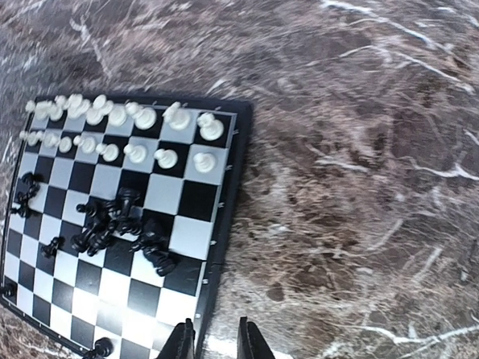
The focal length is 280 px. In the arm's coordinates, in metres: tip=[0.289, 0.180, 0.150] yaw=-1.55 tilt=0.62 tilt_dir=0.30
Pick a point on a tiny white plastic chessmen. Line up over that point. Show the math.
Tiny white plastic chessmen: at (204, 161)
Going straight down, the gripper lands at: (247, 276)
Error right in the image ~ -0.030 m
Error up in the image ~ 0.095 m
Image right, in the arm's axes = (cos(yaw), sin(yaw)) = (cos(-1.55), sin(-1.55)) = (0.021, -1.000)
Image up, in the arm's axes = (-sin(yaw), cos(yaw)) = (1.000, 0.021)
Move = error right * image right + error up * image up = -0.030 * (0.021, -1.000) + 0.095 * (1.000, 0.021) = (0.094, 0.032) m
Goal = tip + move = (0.289, 0.180) + (0.094, 0.032) = (0.383, 0.212) m
Distance to move = sqrt(0.094**2 + 0.032**2) = 0.099 m
Lined up before the move (within 0.02 m)? 0.099 >= 0.02, so no
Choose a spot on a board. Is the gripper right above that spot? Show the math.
Board: at (80, 298)
Going straight down, the gripper lands at: (247, 276)
Error right in the image ~ -0.166 m
Error up in the image ~ -0.032 m
Image right, in the arm's axes = (cos(yaw), sin(yaw)) = (cos(-1.55), sin(-1.55)) = (0.021, -1.000)
Image up, in the arm's axes = (-sin(yaw), cos(yaw)) = (1.000, 0.021)
Move = error right * image right + error up * image up = -0.166 * (0.021, -1.000) + (-0.032) * (1.000, 0.021) = (-0.035, 0.165) m
Goal = tip + move = (0.289, 0.180) + (-0.035, 0.165) = (0.254, 0.345) m
Distance to move = sqrt((-0.035)**2 + 0.165**2) = 0.169 m
Lined up (within 0.02 m)? 0.169 >= 0.02, so no
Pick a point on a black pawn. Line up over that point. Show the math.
Black pawn: at (8, 290)
Going straight down, the gripper lands at: (247, 276)
Error right in the image ~ -0.285 m
Error up in the image ~ -0.042 m
Image right, in the arm's axes = (cos(yaw), sin(yaw)) = (cos(-1.55), sin(-1.55)) = (0.021, -1.000)
Image up, in the arm's axes = (-sin(yaw), cos(yaw)) = (1.000, 0.021)
Move = error right * image right + error up * image up = -0.285 * (0.021, -1.000) + (-0.042) * (1.000, 0.021) = (-0.048, 0.284) m
Goal = tip + move = (0.289, 0.180) + (-0.048, 0.284) = (0.241, 0.464) m
Distance to move = sqrt((-0.048)**2 + 0.284**2) = 0.288 m
Lined up before the move (within 0.02 m)? 0.288 >= 0.02, so no
